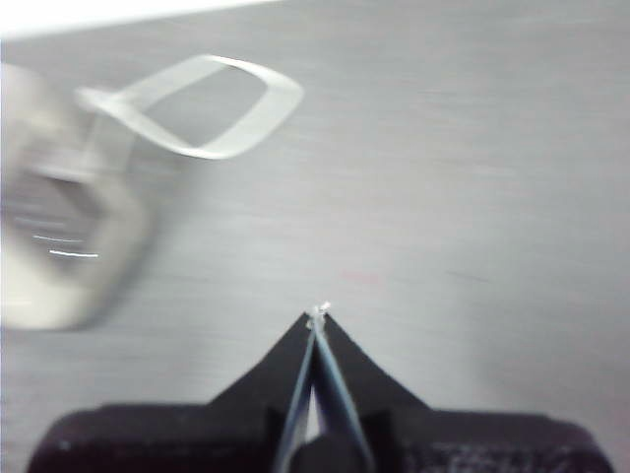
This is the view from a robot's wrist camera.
What's the z-distance of the surface at (309, 435) from the camera (cm)?
29.2 centimetres.
I need to know if the surface at (486, 339) is closer than 80 centimetres to the camera.
Yep.
Checking: how far is the surface at (56, 247) from my camera right now (cm)?
33.8 centimetres.
Can you tell me whether the surface at (81, 65) or the surface at (6, 268) is closer to the camera?
The surface at (6, 268).
what depth is the surface at (337, 69) at
Answer in cm.
56.4 centimetres.
